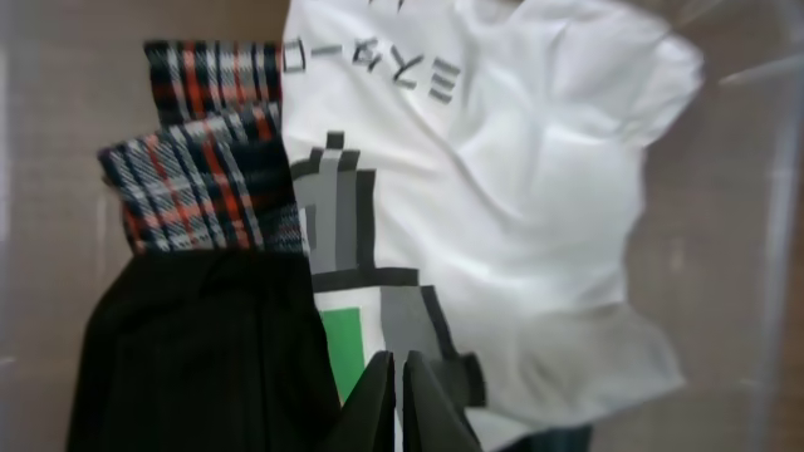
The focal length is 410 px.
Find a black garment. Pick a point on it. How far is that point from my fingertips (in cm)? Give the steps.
Where the fingertips would meet: at (398, 371), depth: about 9.5 cm
Black garment: at (205, 374), depth: about 14.2 cm
Forward = object depth - fingertip depth = 14.2 - 9.5 = 4.7 cm
Right of the fingertips: about -6.8 cm
Down from the fingertips: about 1.8 cm
Distance = sqrt(forward^2 + right^2 + down^2) = sqrt(4.7^2 + (-6.8)^2 + 1.8^2) = 8.5 cm
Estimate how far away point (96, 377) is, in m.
0.143
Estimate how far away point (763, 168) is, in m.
0.314
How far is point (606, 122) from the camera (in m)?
0.195
